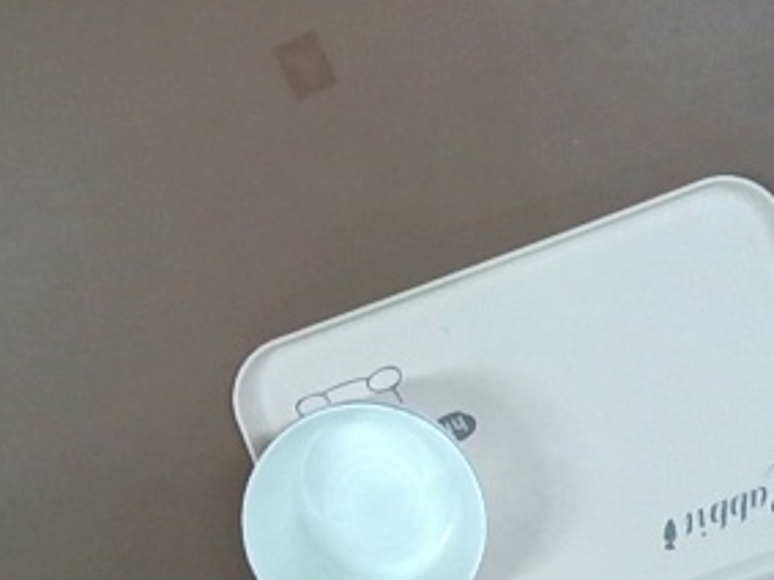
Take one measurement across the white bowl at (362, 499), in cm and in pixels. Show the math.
True size ≈ 11.8 cm
Edges: (244, 522), (485, 522)
Apparent size = 485 - 244 = 241 px
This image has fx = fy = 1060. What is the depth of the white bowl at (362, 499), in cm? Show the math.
Depth = focal length × true size / apparent size = 1060 × 11.8 / 241 = 51.9 cm
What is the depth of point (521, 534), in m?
0.568
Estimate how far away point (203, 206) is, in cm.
56.2
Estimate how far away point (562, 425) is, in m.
0.563
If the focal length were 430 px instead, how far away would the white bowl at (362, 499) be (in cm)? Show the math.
Depth = focal length × true size / apparent size = 430 × 11.8 / 241 = 21.1 cm
